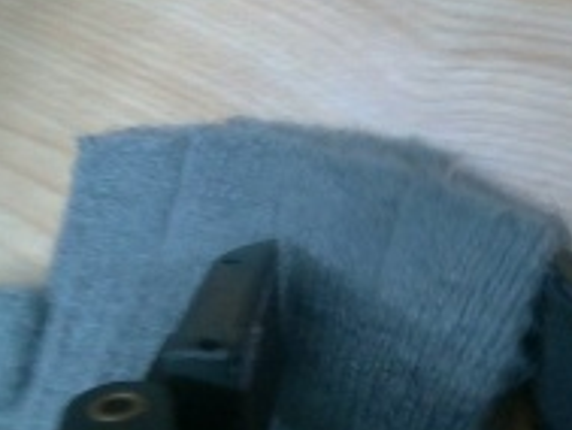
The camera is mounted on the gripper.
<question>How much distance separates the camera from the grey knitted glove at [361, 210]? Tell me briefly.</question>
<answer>9.6 centimeters.</answer>
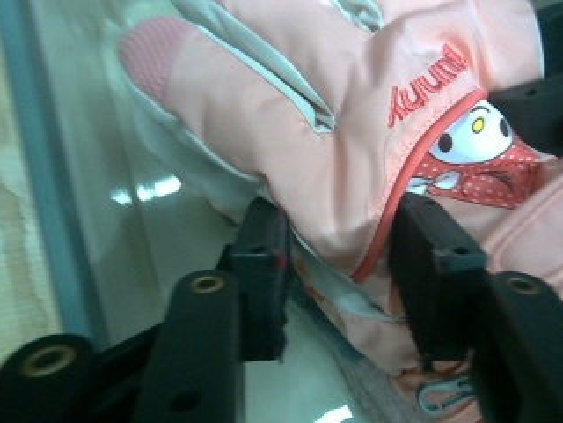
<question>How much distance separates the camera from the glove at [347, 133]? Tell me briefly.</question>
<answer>9.4 centimeters.</answer>
